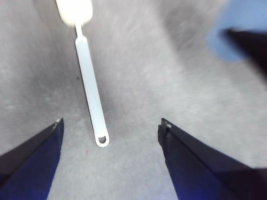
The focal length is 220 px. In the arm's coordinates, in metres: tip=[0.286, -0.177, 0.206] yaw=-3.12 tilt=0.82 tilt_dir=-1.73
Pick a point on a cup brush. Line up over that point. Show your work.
Cup brush: pixel (89, 86)
Where the gripper would land: (85, 162)
Error right in the image ≈ -0.001 m
Error up in the image ≈ 0.101 m
Image right, in the arm's axes = (cos(yaw), sin(yaw)) = (cos(-3.12), sin(-3.12)) = (-1.000, -0.022)
Image up, in the arm's axes = (-sin(yaw), cos(yaw)) = (0.022, -1.000)
Move = error right × image right + error up × image up = -0.001 × (-1.000, -0.022) + 0.101 × (0.022, -1.000) = (0.003, -0.101) m
Goal = tip + move = (0.286, -0.177) + (0.003, -0.101) = (0.289, -0.278) m
Distance to move = √(0.003² + (-0.101)²) = 0.101 m
Already lined up (within 0.02 m)? 0.101 ≥ 0.02, so no
